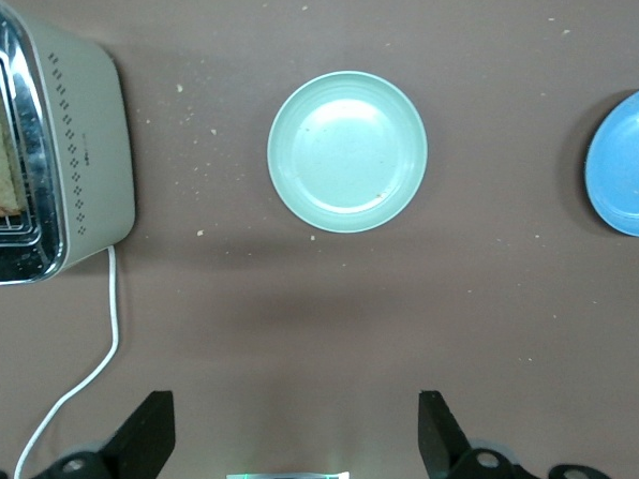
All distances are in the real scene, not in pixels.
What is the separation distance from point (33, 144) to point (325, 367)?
1.488 feet

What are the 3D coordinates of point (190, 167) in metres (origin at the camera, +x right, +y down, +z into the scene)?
(-0.168, -0.093, 0.542)

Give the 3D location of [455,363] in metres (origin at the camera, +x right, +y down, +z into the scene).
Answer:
(0.204, 0.187, 0.620)

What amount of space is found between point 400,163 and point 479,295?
22.6cm

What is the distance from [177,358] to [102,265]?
0.170m

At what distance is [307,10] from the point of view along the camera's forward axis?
0.501 m

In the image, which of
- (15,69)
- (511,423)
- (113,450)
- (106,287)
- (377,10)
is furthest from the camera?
(511,423)

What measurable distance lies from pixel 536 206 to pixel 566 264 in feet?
0.328

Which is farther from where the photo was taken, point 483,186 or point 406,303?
point 406,303

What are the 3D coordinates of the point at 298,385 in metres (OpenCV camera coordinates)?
(-0.031, 0.219, 0.623)

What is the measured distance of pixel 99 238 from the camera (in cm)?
45.3

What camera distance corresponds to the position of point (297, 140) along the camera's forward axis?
531mm

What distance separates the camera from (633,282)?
594mm

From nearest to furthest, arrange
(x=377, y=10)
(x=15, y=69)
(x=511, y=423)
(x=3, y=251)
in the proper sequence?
(x=15, y=69)
(x=3, y=251)
(x=377, y=10)
(x=511, y=423)

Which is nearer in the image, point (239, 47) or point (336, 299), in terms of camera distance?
point (239, 47)

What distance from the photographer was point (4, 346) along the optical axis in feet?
1.957

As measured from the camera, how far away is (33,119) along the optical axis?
354 mm

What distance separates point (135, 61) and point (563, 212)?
23.40 inches

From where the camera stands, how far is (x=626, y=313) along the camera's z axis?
0.606 meters

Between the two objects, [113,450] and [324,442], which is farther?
[324,442]

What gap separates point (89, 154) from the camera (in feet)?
1.387

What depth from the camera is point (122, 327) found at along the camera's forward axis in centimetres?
59.4

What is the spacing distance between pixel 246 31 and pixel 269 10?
0.038 meters
